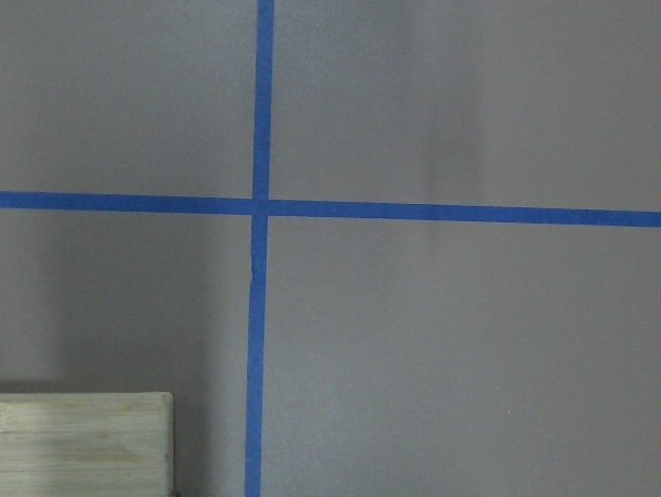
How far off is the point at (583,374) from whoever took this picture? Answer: Depth: 32.6 centimeters.
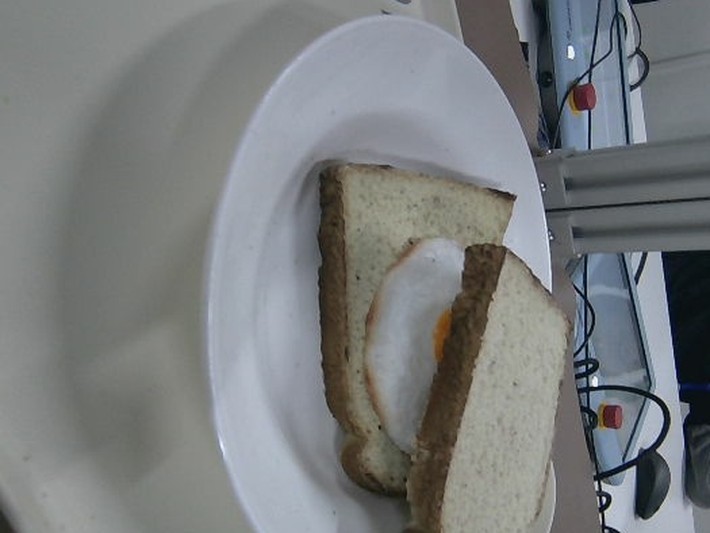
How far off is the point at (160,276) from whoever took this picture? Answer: Depth: 19.2 centimeters.
